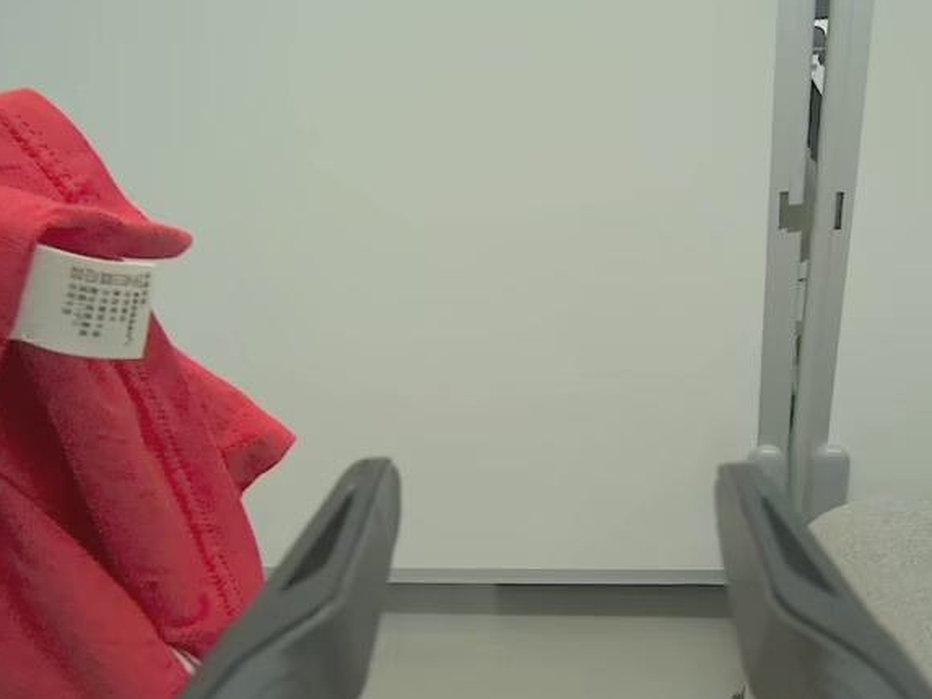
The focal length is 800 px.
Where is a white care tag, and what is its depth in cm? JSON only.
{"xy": [88, 301], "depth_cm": 19.5}
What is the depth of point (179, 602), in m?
0.229
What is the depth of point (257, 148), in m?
0.788
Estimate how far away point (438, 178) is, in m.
0.782
